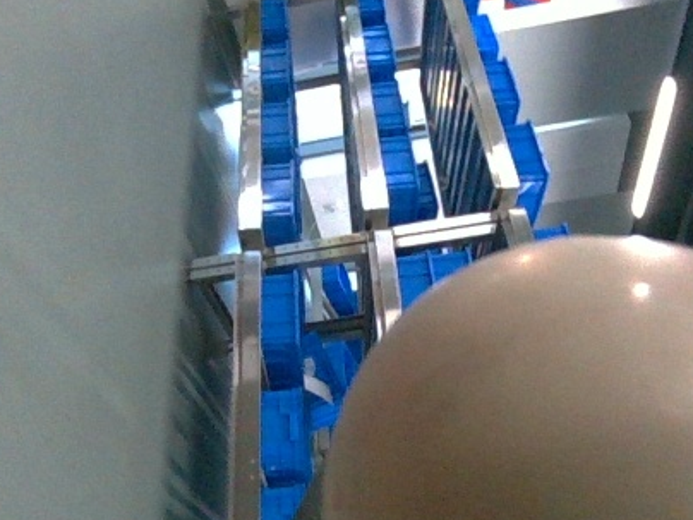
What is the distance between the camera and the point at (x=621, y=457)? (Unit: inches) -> approx. 2.5 inches
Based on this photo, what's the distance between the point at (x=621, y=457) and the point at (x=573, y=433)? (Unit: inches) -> approx. 0.2 inches
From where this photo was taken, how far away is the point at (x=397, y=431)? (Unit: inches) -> approx. 2.8 inches
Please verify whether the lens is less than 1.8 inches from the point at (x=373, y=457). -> no
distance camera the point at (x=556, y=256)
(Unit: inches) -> approx. 3.1 inches
